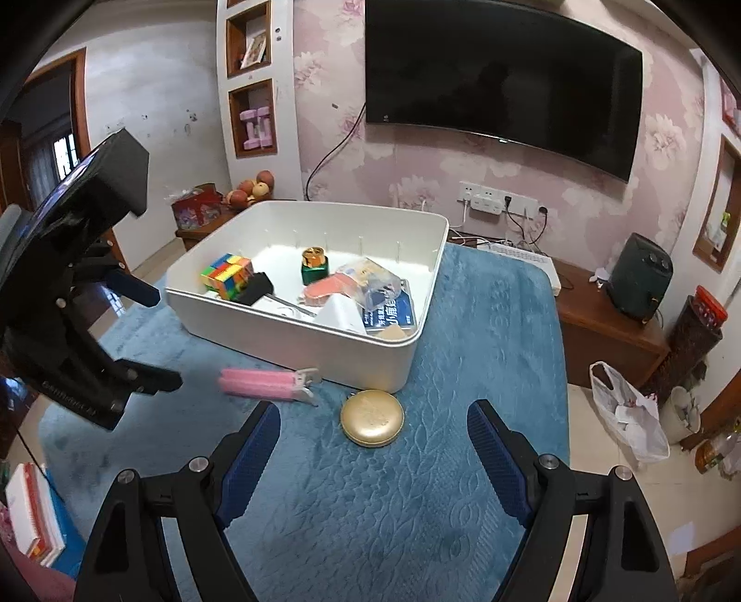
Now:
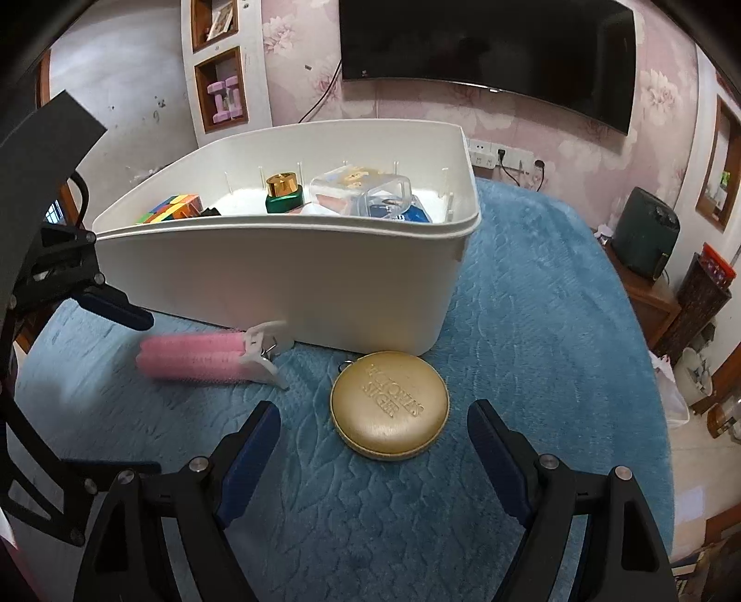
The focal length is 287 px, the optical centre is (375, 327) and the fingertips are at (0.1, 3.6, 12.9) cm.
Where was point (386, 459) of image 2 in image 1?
[368, 445]
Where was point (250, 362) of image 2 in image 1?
[298, 390]
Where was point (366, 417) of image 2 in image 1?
[359, 424]
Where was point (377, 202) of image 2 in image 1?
[379, 288]
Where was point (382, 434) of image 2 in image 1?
[366, 432]
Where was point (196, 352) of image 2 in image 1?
[262, 381]
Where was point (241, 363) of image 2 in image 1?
[293, 390]
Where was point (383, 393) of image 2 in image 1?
[369, 412]
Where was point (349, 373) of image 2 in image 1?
[352, 400]
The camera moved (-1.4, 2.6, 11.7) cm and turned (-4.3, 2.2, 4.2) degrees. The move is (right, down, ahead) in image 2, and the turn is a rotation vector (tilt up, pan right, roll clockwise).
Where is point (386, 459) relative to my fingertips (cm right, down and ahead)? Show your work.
Same point in image 1: (368, 445)
Lens distortion: too large to triangulate
Depth ≈ 11.0 cm
Right of the camera ≈ 0.5 cm
Down from the camera ≈ 5.5 cm
Offset = (right, down, depth) − fingertips = (0.5, 5.5, 11.0) − (0.1, 3.6, 12.9) = (0.4, 1.9, -1.9) cm
Between the fingers? maybe
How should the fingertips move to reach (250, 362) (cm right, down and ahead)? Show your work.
Same point in image 1: (298, 390)
Lens distortion: too large to triangulate
Depth ≈ 12.9 cm
Right of the camera ≈ -6.1 cm
Down from the camera ≈ 1.7 cm
Offset = (right, down, depth) − fingertips = (-6.1, 1.7, 12.9) − (0.1, 3.6, 12.9) = (-6.2, -1.9, 0.0) cm
Between the fingers? no
